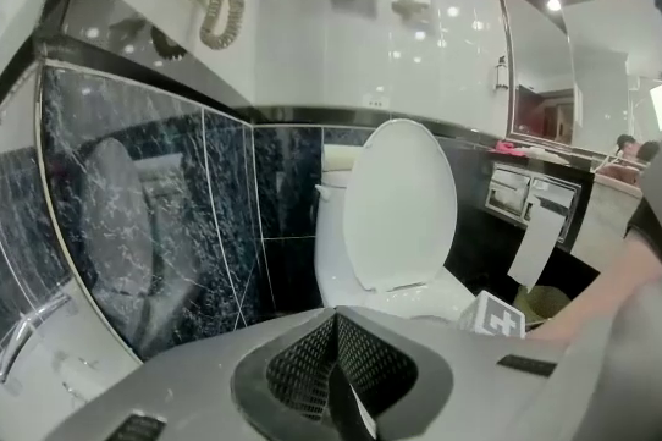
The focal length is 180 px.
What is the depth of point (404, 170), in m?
0.46
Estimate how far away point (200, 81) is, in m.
0.18
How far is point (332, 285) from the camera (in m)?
0.51
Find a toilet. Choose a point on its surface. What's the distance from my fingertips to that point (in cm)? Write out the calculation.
Where the fingertips would meet: at (347, 300), depth ≈ 11.0 cm
Toilet: at (389, 209), depth ≈ 45.9 cm
Forward = object depth − fingertip depth = 45.9 − 11.0 = 34.9 cm
Right of the fingertips ≈ 12.9 cm
Down from the fingertips ≈ -6.8 cm
Total distance = √(forward² + right² + down²) = √(34.9² + 12.9² + (-6.8)²) = 37.8 cm
